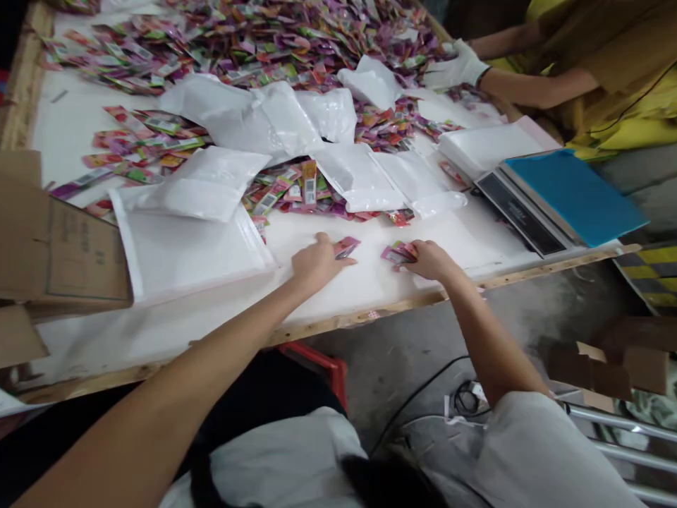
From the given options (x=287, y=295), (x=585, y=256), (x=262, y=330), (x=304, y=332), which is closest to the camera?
(x=262, y=330)

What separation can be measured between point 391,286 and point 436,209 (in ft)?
0.827

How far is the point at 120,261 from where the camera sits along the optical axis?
0.345 meters

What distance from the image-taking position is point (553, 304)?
117.1cm

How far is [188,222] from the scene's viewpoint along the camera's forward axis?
15.18 inches

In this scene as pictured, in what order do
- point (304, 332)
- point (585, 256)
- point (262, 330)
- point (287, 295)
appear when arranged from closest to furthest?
point (262, 330)
point (287, 295)
point (304, 332)
point (585, 256)

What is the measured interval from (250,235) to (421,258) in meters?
0.302

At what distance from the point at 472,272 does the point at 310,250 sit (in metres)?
0.341

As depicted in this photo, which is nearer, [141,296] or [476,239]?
[141,296]

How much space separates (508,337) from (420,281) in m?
0.168

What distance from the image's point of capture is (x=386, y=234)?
1.465 feet

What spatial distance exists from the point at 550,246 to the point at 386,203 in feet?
1.134

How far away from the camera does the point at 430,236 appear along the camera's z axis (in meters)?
0.466

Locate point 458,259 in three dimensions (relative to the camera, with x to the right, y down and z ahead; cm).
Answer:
(25.5, 1.5, 45.6)

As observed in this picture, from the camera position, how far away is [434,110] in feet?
2.160

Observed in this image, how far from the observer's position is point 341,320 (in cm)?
34.1

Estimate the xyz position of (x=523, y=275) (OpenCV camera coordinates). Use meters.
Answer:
(0.370, 0.056, 0.423)

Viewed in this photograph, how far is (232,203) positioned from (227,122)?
0.197 meters

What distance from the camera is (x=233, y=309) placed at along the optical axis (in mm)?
347

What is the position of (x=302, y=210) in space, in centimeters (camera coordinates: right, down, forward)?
(-6.6, -10.8, 42.0)

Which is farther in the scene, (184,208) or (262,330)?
(184,208)

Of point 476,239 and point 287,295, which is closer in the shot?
point 287,295

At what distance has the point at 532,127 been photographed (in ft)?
1.751
